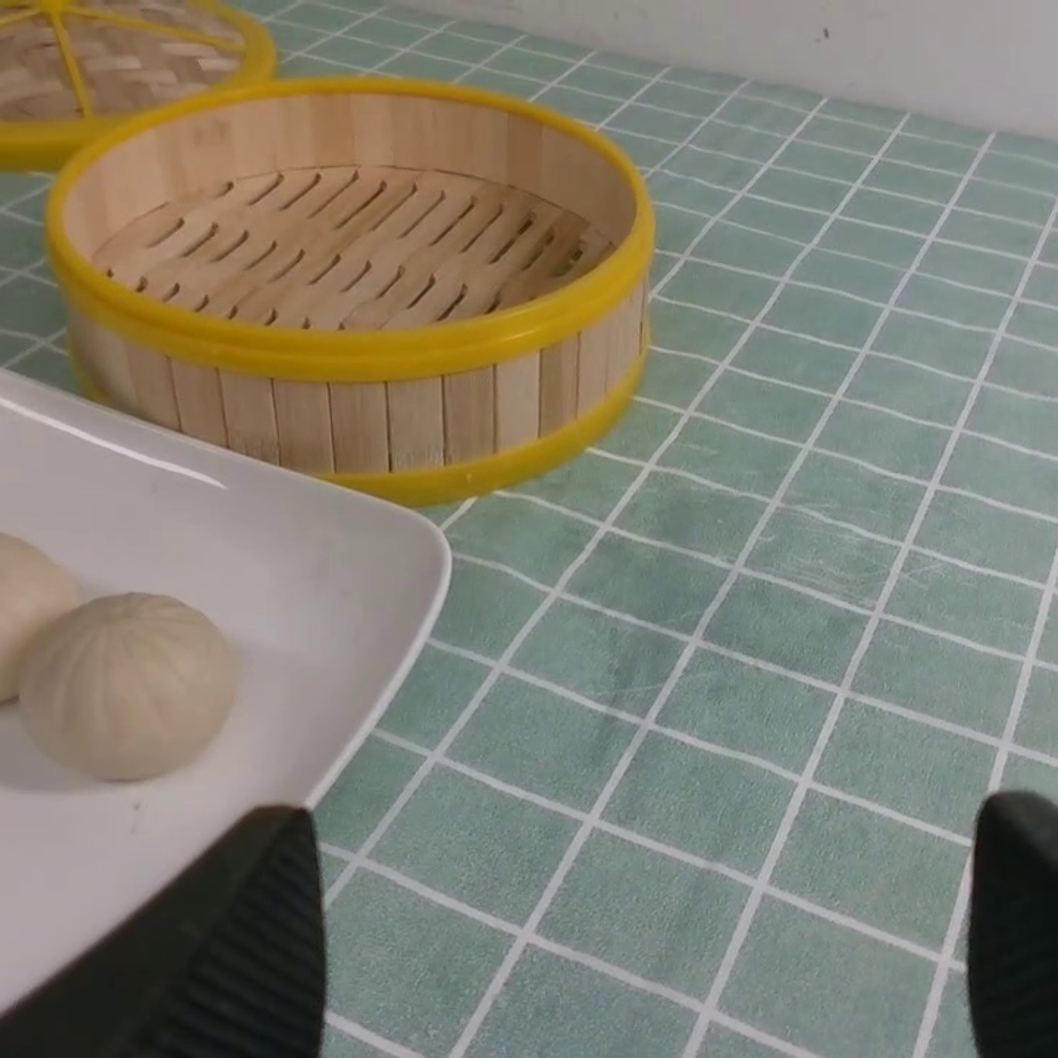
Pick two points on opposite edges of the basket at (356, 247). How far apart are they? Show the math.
True size ≈ 20.6 cm
Edges: (55, 268), (646, 308)
Apparent size = √((646 − 55)² + (308 − 268)²) = 592 px
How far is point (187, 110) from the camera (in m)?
0.56
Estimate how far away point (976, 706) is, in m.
0.40
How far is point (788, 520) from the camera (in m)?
0.47
